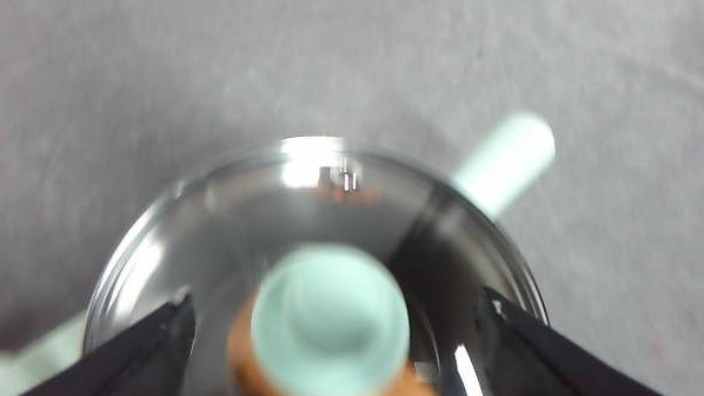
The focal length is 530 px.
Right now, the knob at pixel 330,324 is 2 centimetres from the gripper tips.
